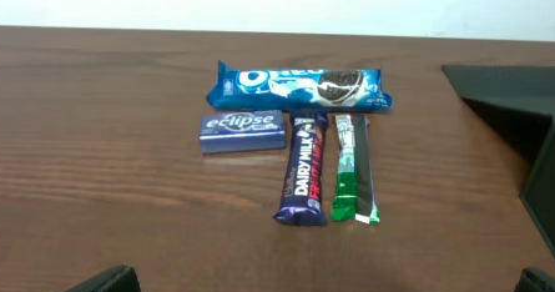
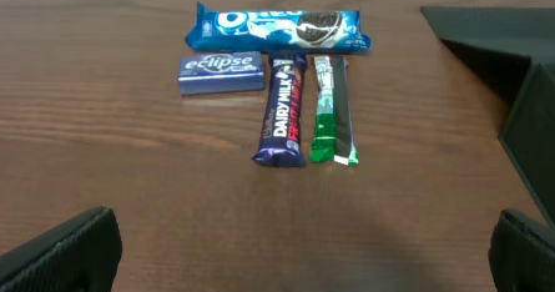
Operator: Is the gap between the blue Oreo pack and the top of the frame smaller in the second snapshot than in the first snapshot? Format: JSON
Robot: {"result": "yes"}
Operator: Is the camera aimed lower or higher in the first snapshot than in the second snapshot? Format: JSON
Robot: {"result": "higher"}
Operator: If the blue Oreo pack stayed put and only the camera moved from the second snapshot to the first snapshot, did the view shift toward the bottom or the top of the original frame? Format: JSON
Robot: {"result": "the top"}
